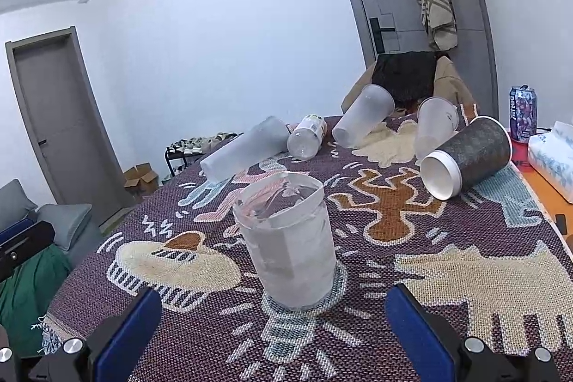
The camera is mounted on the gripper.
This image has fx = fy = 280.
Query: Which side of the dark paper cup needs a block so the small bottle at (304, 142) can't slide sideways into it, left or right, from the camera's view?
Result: left
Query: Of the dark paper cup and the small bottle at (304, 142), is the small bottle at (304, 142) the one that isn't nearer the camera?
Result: yes
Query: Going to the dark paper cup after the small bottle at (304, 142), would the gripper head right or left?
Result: right
